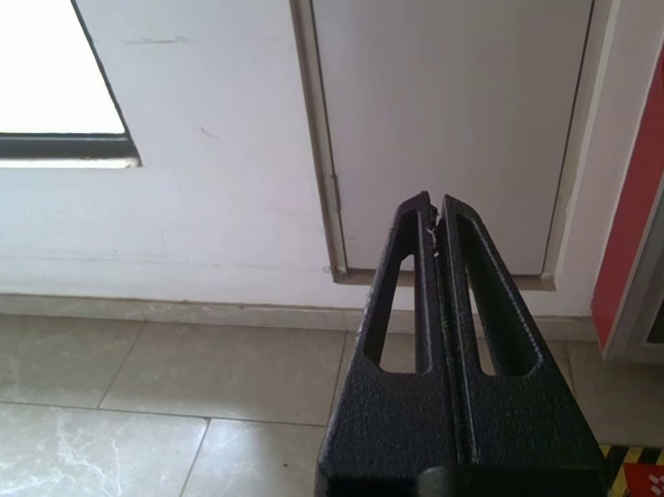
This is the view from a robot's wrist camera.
Q: Are the camera and pixel [107, 256] separated by more than 300 centimetres?
A: No.
Q: Calculate the distance from pixel [6, 134] to pixel [107, 256]. Answer in centimetres. Round it.
A: 38 centimetres.
Q: camera to pixel [220, 327] distance pls
Answer in centimetres. Round it.
A: 161 centimetres.
